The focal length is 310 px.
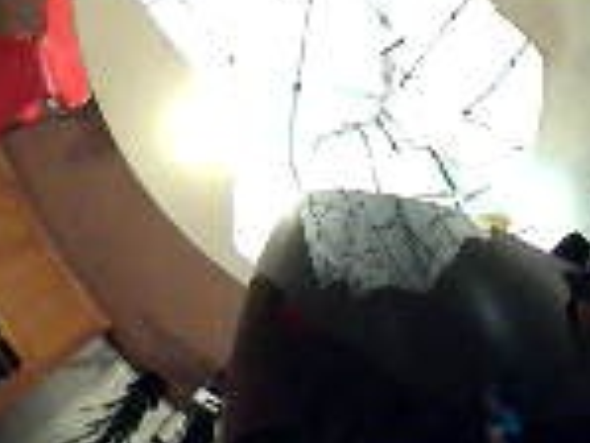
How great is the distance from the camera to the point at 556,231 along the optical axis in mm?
233

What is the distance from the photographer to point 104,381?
7.647 feet

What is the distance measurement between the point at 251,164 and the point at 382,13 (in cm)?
18.4

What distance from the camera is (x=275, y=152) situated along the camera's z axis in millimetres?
284

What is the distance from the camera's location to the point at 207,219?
36.2 centimetres

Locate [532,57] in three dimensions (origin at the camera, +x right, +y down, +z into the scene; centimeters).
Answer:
(18.3, -11.3, 17.1)

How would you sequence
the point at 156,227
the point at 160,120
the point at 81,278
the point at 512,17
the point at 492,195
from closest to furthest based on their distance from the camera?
the point at 512,17
the point at 492,195
the point at 160,120
the point at 156,227
the point at 81,278

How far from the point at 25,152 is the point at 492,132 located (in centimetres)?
276.7

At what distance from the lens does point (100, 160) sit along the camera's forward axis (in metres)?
1.491

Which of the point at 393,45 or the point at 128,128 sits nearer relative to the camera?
the point at 393,45

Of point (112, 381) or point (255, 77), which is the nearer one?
point (255, 77)

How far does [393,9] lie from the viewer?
190 mm

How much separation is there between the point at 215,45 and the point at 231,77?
35mm

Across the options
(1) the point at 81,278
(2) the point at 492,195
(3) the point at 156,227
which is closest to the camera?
(2) the point at 492,195

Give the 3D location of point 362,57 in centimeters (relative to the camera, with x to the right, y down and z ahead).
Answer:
(5.5, -12.9, 21.7)

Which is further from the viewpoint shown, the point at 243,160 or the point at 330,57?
the point at 243,160

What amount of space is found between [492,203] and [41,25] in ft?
7.096

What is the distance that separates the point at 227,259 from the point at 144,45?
27.1 centimetres

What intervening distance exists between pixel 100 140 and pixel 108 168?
15.7 cm

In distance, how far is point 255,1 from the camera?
0.217 metres

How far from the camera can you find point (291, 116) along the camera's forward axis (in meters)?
0.261

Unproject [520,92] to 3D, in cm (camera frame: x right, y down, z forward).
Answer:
(17.7, -8.9, 18.9)

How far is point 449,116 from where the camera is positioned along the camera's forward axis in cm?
21.6
